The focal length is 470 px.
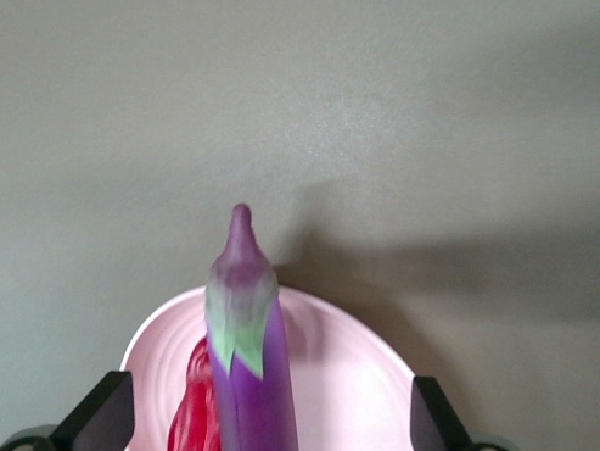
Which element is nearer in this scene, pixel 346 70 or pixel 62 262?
pixel 346 70

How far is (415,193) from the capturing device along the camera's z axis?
0.22 m

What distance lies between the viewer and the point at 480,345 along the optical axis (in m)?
0.23

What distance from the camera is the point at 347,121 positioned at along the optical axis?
0.742ft

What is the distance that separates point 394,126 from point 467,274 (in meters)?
0.08

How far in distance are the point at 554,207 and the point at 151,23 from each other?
0.722 feet

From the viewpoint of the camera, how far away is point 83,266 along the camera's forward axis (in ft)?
1.01

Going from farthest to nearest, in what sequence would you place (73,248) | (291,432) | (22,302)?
(22,302) > (73,248) > (291,432)

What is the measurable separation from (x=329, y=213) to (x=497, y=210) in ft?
0.26

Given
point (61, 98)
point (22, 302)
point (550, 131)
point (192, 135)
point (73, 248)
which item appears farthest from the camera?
point (22, 302)

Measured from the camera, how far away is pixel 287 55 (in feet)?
0.75

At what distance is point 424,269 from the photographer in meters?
0.23

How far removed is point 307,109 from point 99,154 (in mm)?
135

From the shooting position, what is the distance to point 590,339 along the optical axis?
0.686 ft

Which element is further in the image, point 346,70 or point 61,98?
point 61,98

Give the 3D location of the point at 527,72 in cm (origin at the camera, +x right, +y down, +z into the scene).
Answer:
(9.5, -6.4, 19.5)

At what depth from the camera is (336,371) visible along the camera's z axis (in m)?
0.25

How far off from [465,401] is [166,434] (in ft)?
0.61

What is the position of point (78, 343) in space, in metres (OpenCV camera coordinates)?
(-0.153, 0.081, 0.325)

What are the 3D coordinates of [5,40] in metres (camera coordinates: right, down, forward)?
(-0.181, -0.113, 0.288)

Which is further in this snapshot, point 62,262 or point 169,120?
point 62,262

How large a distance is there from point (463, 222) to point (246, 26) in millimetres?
142

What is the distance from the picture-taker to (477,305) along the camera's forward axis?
22.4cm
